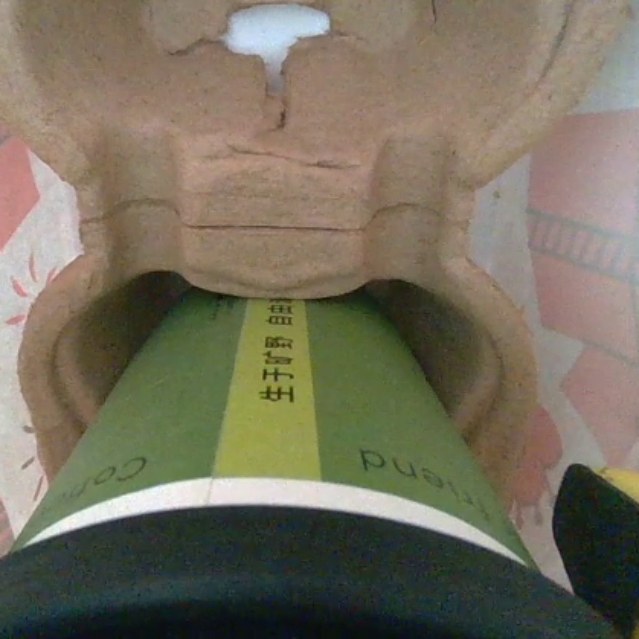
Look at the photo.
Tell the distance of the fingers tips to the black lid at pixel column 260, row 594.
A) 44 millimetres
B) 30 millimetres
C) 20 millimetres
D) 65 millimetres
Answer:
A)
